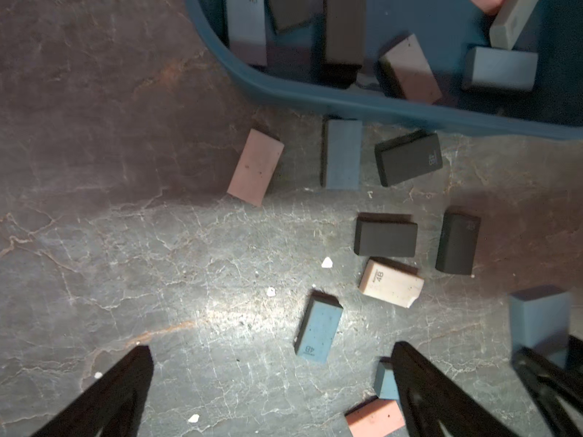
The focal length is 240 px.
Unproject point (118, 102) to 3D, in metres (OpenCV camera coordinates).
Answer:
(-0.116, -0.073, 0.155)

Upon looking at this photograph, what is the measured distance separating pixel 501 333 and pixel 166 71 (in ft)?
1.094

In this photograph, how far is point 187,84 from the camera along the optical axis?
16.1 cm

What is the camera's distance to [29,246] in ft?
0.509

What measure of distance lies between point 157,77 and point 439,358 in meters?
0.304

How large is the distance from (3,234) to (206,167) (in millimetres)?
145

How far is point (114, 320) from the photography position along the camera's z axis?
0.564ft

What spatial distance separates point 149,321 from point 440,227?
237 millimetres

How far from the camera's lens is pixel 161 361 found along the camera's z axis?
0.182m

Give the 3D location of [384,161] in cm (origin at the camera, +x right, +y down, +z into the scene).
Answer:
(6.6, -3.8, 18.2)

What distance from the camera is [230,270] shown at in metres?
0.182

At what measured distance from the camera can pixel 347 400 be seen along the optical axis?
0.704 ft

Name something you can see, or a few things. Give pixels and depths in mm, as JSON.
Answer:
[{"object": "tabletop", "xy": [75, 245], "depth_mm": 161}, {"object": "white eraser", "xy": [390, 282], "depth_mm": 196}]

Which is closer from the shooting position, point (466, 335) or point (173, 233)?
point (173, 233)

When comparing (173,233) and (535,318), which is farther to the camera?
(173,233)

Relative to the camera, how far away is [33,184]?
15.1 centimetres

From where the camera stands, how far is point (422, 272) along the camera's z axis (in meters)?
0.211
